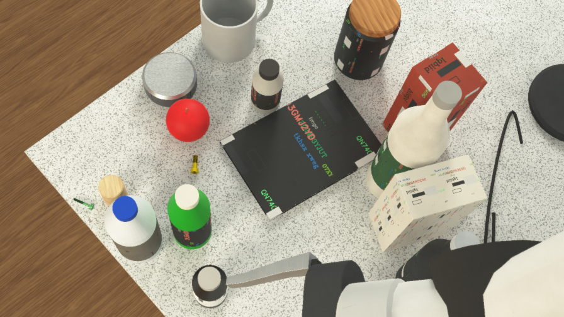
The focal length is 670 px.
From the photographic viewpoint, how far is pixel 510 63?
3.787 ft

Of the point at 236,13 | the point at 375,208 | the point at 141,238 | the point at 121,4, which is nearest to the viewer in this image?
the point at 141,238

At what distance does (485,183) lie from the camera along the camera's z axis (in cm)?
106.8

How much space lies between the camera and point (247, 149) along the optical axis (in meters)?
1.046

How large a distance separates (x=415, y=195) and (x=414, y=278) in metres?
0.123

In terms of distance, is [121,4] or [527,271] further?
[121,4]

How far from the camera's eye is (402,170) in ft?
3.013

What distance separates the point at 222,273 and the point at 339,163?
266 millimetres

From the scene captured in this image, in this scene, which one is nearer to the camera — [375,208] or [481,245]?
[481,245]

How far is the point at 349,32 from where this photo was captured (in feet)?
3.329

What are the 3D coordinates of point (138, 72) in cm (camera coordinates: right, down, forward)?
(-23.3, -14.0, 109.1)

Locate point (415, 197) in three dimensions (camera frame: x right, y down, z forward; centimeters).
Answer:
(17.1, 5.0, 86.0)

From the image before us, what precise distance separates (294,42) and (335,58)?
3.10 inches

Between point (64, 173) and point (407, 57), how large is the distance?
59.0 cm

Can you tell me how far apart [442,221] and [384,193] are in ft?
0.284

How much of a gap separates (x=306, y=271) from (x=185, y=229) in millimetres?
336

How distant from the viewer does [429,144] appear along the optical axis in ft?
2.798

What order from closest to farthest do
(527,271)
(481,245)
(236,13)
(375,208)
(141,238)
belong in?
(527,271) < (481,245) < (141,238) < (375,208) < (236,13)

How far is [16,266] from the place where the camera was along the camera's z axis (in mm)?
1639

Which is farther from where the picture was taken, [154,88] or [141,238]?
[154,88]

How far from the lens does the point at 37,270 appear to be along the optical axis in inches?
64.57

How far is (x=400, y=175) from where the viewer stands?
87.0 cm

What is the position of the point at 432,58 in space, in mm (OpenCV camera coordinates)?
(206, -137, 920)
